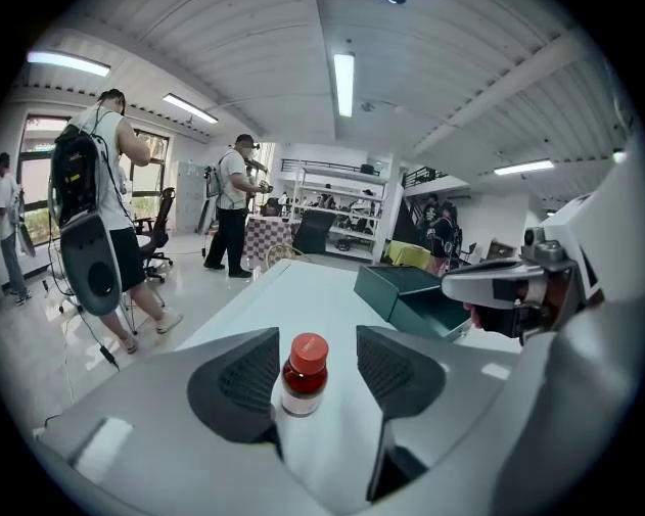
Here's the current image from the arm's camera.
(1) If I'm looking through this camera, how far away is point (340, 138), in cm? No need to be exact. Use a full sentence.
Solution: From the viewpoint of this photo, point (340, 138) is 317 centimeters away.
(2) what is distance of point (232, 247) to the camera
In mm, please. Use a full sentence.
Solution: The z-distance from the camera to point (232, 247) is 1764 millimeters.
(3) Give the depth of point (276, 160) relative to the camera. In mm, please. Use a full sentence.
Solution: The distance from the camera to point (276, 160) is 5812 millimeters.
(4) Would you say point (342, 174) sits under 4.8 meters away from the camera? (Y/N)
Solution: Y.
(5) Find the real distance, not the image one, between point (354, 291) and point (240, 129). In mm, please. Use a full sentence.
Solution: The estimated distance from point (240, 129) to point (354, 291) is 4727 millimeters.
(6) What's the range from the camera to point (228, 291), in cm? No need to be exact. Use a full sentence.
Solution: Point (228, 291) has a depth from the camera of 164 centimeters.
